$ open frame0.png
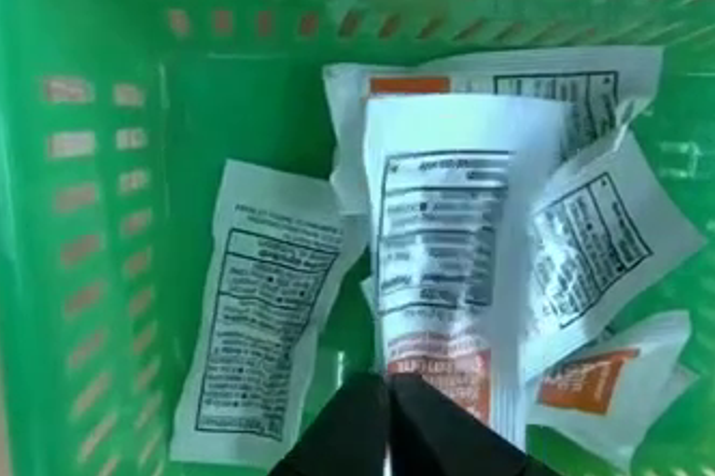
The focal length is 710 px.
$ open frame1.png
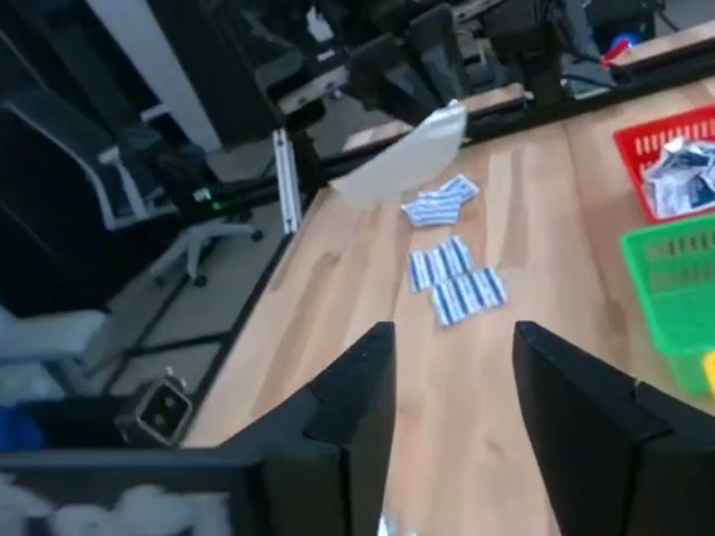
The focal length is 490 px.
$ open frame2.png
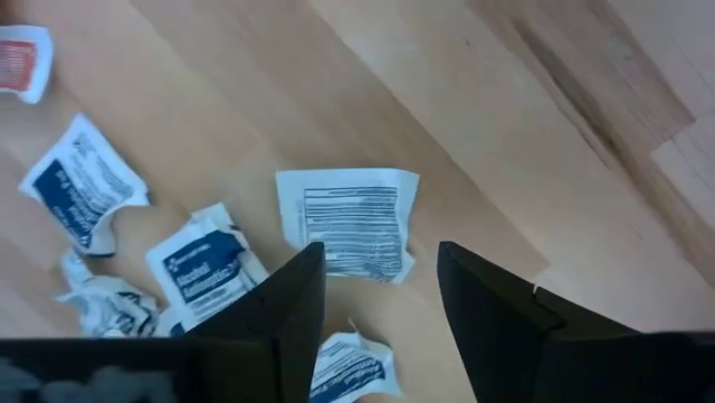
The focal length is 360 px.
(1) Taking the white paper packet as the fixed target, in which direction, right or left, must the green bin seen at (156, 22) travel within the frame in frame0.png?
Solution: Right.
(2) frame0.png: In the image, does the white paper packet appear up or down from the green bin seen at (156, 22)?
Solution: Down.
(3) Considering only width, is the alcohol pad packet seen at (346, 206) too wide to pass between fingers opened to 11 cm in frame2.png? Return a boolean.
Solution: False
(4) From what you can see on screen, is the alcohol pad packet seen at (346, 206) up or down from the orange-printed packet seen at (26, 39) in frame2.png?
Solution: Down.
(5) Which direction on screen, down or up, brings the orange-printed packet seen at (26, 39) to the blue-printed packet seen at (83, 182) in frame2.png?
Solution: Down.
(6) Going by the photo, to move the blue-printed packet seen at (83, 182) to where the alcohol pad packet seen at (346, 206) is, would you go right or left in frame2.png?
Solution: Right.
